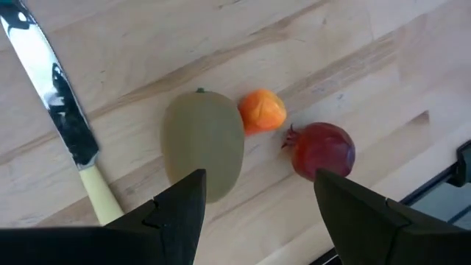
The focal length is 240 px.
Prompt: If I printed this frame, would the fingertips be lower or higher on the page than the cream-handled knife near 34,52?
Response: lower

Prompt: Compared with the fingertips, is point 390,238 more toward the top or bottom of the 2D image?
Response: bottom

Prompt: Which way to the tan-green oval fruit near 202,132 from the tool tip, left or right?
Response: left

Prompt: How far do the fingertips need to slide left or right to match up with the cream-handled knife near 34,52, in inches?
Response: 4.7 inches to the left

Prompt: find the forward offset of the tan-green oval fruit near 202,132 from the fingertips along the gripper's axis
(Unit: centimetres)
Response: approximately 2.5 centimetres

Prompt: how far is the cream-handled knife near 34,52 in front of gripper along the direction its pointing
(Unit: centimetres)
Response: approximately 3.9 centimetres

